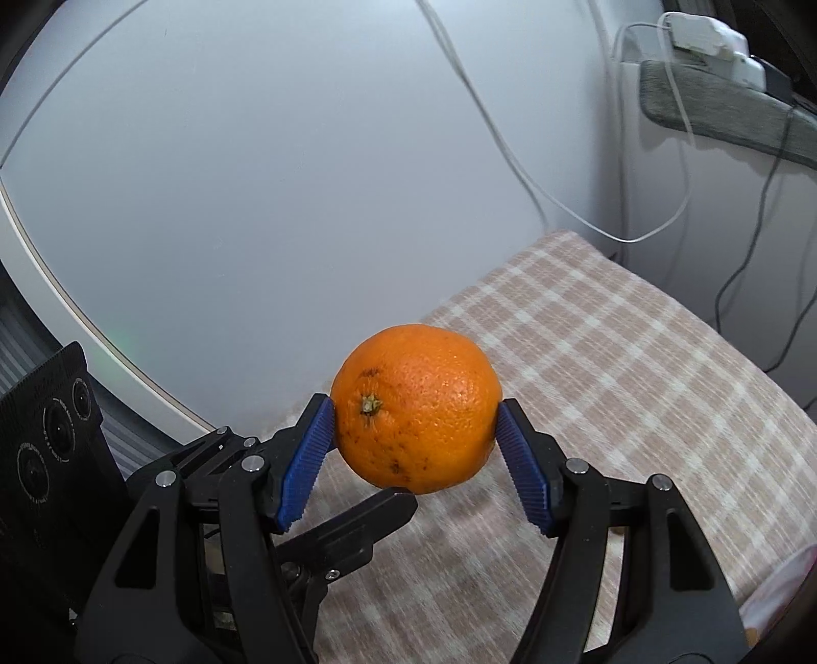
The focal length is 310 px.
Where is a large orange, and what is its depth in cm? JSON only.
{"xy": [418, 393], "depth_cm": 10.0}
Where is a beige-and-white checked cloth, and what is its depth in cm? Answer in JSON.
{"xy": [605, 362], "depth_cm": 21.0}
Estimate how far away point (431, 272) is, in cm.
29.9
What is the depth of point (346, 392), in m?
0.11
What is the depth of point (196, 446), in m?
0.13
